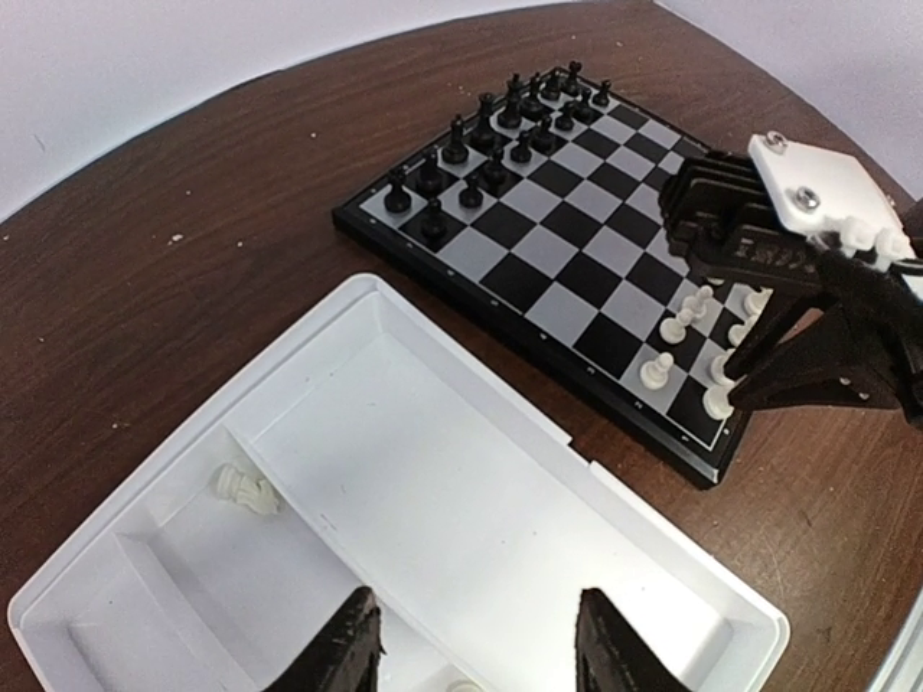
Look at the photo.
Of the white tray at column 430, row 489 and the black chessmen at column 398, row 198, the fingertips are closer to the white tray.
Lining the jaws up with the board at column 563, row 265 requires a translation of 50 millimetres right and 21 millimetres up.
The TCP must translate sideways to align with the white pawn at column 655, row 371, by 94 millimetres right.
Along the tool axis, the board at column 563, row 265 sits beyond the tool tip by 221 millimetres.
